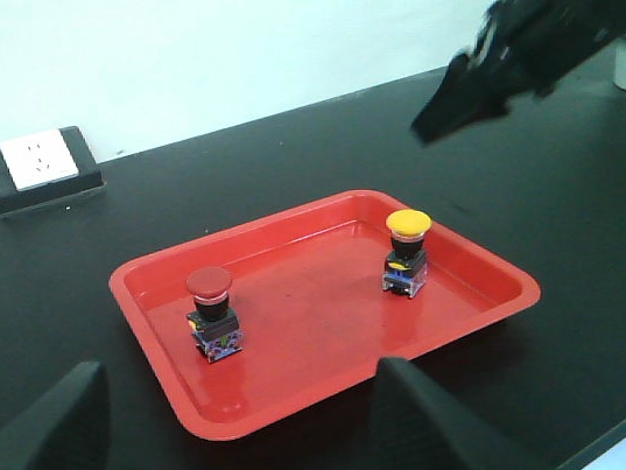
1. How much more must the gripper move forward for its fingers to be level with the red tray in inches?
14.4 inches
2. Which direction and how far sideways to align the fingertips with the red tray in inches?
Right 2.9 inches
